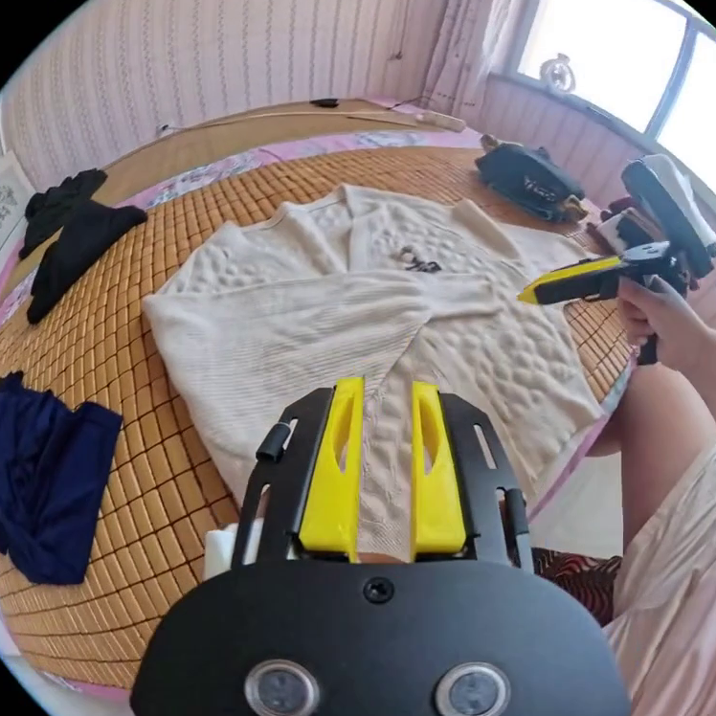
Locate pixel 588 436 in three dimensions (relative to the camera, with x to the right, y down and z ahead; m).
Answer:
(0.287, 0.094, 0.249)

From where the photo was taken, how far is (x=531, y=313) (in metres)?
0.33

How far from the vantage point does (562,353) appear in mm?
297

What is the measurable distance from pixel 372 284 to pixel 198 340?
0.22 meters

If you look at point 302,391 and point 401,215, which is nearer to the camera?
point 302,391

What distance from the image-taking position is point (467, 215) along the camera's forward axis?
0.46 metres

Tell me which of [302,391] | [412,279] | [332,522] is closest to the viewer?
[332,522]

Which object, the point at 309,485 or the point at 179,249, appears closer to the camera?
the point at 309,485

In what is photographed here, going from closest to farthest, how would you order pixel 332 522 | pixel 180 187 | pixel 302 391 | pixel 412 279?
pixel 332 522 → pixel 302 391 → pixel 412 279 → pixel 180 187

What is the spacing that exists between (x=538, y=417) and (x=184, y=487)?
374 millimetres

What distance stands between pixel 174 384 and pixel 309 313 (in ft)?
0.56

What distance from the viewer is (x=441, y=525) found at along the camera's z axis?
0.06 metres

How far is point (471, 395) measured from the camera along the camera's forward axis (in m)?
0.26

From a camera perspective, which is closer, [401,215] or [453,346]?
[453,346]

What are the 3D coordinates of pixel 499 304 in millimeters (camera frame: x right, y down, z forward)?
(194, -77, 339)

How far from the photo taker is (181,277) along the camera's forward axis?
0.33 m

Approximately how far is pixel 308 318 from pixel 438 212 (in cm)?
34.1

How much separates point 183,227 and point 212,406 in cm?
39.7

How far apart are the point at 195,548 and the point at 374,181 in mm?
672

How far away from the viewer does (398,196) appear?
47.3 centimetres

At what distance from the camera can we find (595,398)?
0.28m

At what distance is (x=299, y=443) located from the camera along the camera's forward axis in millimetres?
86

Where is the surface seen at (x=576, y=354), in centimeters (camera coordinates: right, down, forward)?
(30.1, -1.0, 29.5)
